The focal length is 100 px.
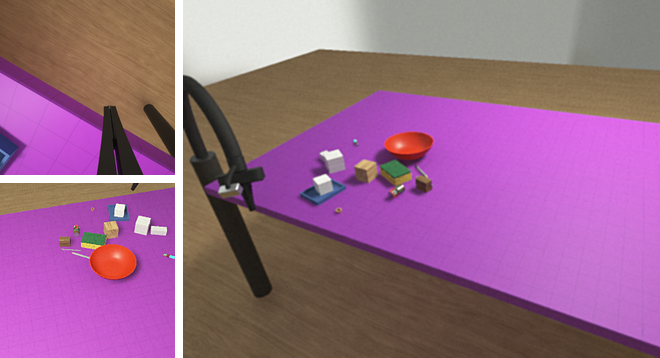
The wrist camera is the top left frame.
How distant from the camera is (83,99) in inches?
37.24

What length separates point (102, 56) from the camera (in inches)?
31.67

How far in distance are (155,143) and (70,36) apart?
1203mm

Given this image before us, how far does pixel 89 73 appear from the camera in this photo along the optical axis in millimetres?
867

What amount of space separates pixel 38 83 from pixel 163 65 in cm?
87.5

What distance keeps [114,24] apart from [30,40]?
69.3cm

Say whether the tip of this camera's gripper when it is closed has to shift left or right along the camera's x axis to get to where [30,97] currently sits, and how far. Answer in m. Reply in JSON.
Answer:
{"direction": "left", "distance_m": 0.088}

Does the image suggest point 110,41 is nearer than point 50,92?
No

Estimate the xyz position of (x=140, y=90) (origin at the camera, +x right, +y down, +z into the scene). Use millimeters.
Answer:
(440, 25, 802)

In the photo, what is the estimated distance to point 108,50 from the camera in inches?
30.86

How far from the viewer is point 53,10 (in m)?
0.804

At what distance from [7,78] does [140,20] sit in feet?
2.799

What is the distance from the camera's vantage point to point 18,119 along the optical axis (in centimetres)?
14.1

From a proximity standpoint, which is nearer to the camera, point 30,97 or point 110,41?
point 30,97

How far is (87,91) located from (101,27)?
52.2 cm

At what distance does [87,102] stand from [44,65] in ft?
1.657

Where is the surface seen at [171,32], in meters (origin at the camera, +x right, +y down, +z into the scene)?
(0.588, -0.383, 0.650)

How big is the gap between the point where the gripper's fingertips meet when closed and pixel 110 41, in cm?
77.3

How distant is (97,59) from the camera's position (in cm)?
82.0

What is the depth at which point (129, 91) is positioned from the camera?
824 millimetres

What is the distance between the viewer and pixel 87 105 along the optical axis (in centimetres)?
95.2

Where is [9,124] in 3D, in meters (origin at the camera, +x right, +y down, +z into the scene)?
(-0.101, 0.049, 0.147)

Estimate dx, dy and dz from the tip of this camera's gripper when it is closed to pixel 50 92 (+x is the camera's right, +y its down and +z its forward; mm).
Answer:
(-68, -18, 31)
